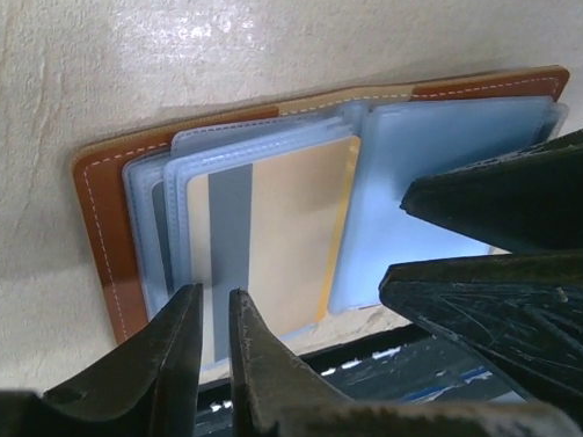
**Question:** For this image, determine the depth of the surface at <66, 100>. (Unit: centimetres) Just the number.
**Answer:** 11.1

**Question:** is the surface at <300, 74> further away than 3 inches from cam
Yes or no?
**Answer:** Yes

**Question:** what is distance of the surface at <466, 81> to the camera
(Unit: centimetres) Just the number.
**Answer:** 16.4

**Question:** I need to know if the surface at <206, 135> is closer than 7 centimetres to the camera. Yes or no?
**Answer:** No

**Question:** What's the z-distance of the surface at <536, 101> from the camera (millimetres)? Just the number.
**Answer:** 175

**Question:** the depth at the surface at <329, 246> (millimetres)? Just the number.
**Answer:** 174

